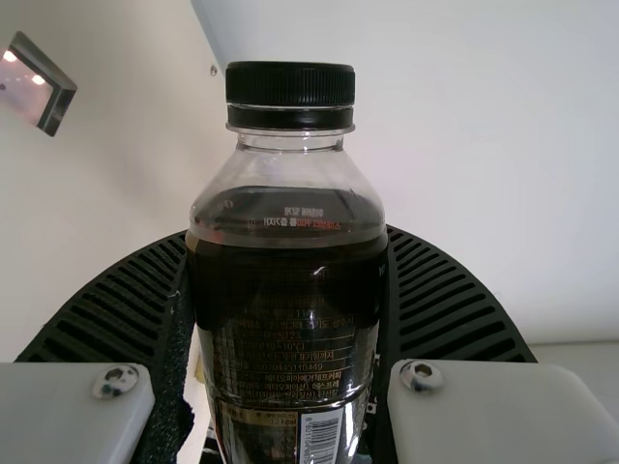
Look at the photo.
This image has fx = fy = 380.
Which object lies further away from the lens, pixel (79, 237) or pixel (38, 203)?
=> pixel (79, 237)
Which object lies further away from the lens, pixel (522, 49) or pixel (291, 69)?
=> pixel (522, 49)
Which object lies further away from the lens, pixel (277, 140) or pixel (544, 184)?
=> pixel (544, 184)
